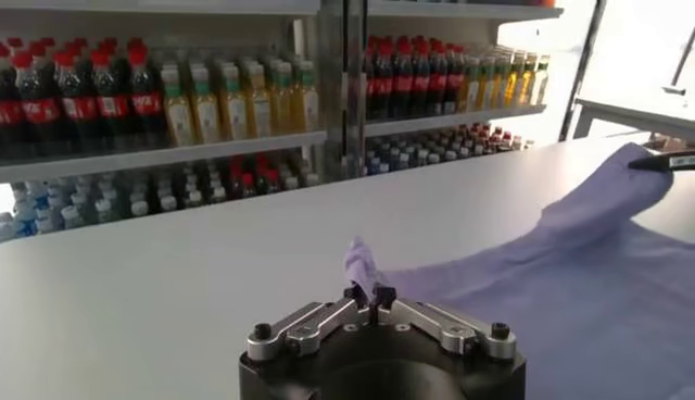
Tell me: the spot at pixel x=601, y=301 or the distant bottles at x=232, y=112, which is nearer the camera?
the spot at pixel x=601, y=301
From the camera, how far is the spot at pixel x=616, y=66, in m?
around 2.278 m
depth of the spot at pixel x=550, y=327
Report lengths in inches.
around 12.7 in
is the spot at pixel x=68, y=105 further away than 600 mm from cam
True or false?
true
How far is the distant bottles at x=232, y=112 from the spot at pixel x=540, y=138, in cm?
around 172.7 cm
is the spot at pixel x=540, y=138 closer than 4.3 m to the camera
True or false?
true
